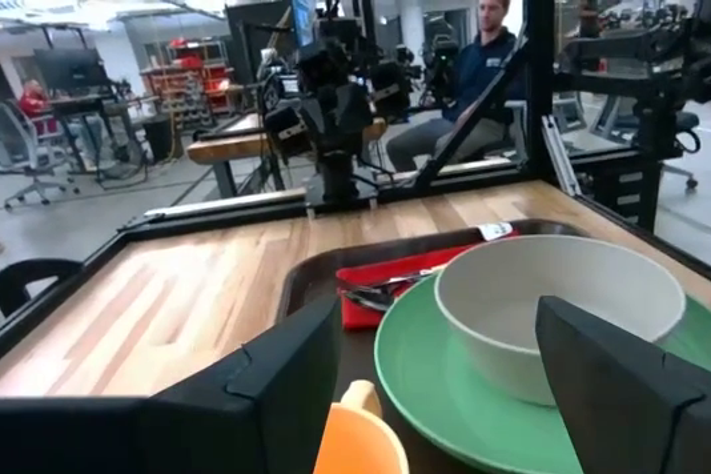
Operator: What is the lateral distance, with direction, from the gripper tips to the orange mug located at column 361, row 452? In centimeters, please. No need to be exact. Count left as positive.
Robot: +3
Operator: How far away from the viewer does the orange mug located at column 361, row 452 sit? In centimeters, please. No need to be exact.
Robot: 20
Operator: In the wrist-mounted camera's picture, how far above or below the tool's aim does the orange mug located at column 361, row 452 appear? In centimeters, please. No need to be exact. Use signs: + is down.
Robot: +11
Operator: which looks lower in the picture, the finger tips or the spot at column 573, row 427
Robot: the spot at column 573, row 427
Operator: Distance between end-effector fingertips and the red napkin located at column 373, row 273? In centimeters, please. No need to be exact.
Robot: 39
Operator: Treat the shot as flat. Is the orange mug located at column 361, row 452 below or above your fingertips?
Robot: below
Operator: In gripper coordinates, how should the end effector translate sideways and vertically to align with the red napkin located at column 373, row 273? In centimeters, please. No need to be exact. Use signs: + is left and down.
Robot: [+5, +15]
